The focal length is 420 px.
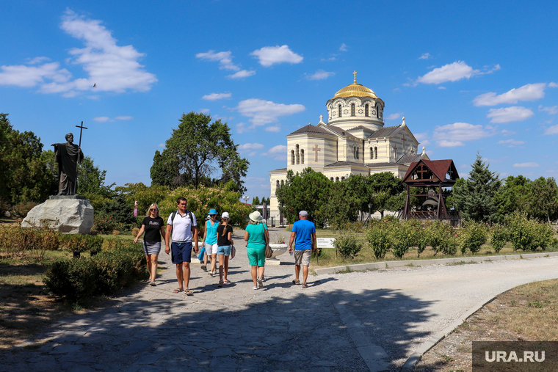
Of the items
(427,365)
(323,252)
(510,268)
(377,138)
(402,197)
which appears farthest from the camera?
(377,138)

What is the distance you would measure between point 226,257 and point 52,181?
34.2 meters

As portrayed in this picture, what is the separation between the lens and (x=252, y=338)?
5.77 metres

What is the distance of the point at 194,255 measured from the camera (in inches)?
572

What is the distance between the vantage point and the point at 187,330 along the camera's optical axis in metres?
6.05

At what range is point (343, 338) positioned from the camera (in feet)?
19.3

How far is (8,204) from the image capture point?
3284cm

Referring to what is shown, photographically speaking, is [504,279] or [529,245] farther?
[529,245]

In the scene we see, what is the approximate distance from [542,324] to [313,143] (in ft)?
154

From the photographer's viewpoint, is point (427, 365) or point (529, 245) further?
point (529, 245)

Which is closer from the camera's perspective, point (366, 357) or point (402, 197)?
point (366, 357)

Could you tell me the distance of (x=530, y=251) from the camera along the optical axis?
17750mm

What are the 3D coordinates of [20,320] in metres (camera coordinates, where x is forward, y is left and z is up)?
(6.06, 3.76, -1.95)

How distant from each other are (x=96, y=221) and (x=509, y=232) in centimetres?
2007

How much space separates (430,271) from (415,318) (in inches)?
236

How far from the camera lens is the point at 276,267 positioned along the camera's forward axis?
13.2 m

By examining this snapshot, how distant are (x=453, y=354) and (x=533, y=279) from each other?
7.11m

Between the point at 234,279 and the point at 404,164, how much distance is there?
4557 cm

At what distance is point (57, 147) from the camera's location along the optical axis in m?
16.9

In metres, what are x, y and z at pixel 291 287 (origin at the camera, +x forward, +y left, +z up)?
(9.67, -0.30, -2.35)

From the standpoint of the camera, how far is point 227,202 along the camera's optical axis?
21281mm

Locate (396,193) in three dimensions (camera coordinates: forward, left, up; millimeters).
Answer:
(48469, -13625, -854)

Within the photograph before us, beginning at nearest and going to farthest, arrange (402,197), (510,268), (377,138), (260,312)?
(260,312)
(510,268)
(402,197)
(377,138)
